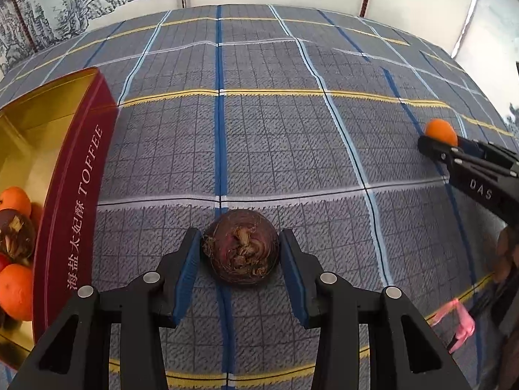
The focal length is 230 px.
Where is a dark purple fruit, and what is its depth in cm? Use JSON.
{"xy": [241, 244], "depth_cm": 10.4}
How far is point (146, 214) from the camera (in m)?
0.138
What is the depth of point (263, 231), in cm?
10.9
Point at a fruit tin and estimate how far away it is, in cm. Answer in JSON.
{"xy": [46, 142], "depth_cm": 17.4}
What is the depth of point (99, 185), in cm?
14.9
